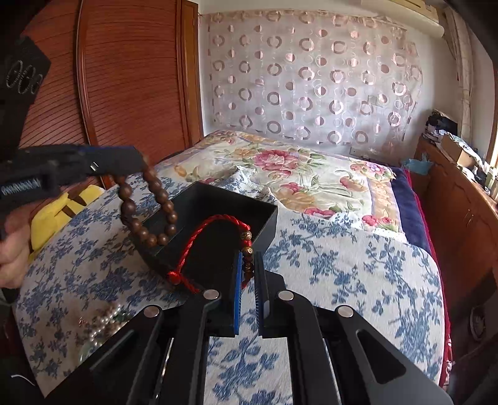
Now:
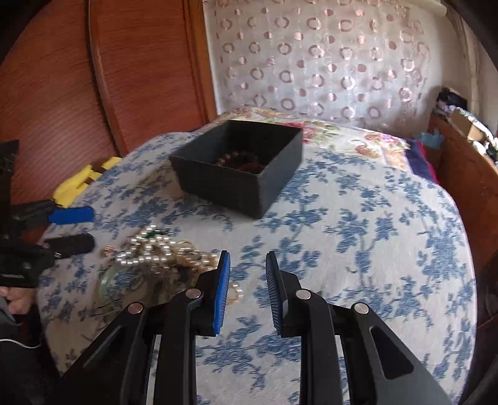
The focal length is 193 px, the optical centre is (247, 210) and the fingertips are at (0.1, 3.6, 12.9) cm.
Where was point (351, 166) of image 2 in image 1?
[330, 239]
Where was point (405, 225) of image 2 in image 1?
[377, 315]
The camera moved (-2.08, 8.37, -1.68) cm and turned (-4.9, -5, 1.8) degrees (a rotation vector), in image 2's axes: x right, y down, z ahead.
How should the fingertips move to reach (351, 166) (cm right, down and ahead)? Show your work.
Same point in image 1: (330, 239)
Lens distortion: too large to triangulate
Depth ≈ 26.0 cm
Right of the camera ≈ 16.0 cm
Down from the camera ≈ -6.8 cm
From the fingertips = (right, down, depth) − fingertips = (16.0, -6.8, 26.0) − (0.1, 3.6, 12.9) = (15.9, -10.4, 13.1) cm
Would closing now pinch that exact spot? no
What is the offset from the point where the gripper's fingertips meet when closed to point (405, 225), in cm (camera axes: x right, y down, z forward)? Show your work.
Same point in image 1: (377, 315)
Lens distortion: too large to triangulate
Depth ≈ 17.0 cm
Right of the camera ≈ 18.6 cm
Down from the camera ≈ 1.8 cm
From the fingertips = (right, down, depth) − fingertips = (18.6, 1.8, 17.0) − (0.1, 3.6, 12.9) = (18.5, -1.8, 4.1) cm
Would closing now pinch that exact spot? no
